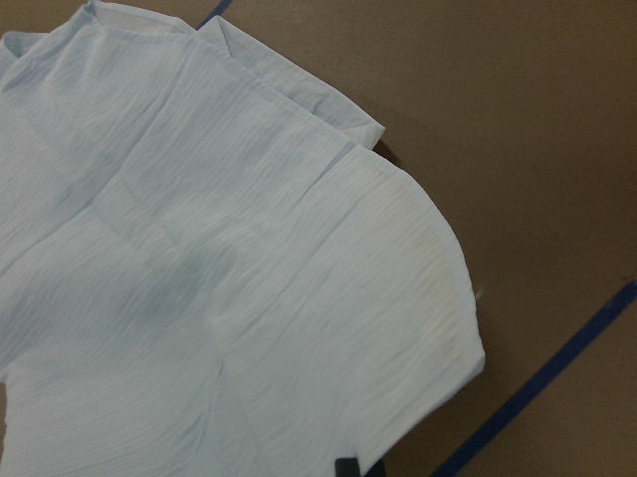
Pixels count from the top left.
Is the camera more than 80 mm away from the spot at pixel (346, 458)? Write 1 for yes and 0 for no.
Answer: 1
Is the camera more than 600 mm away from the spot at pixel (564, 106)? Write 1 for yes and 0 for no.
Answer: 0
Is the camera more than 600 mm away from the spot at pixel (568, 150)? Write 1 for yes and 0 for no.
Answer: 0
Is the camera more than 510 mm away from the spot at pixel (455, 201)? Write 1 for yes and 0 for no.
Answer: 0
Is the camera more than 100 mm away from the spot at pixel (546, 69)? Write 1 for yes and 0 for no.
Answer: 1
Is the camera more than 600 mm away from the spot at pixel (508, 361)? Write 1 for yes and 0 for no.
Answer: 0
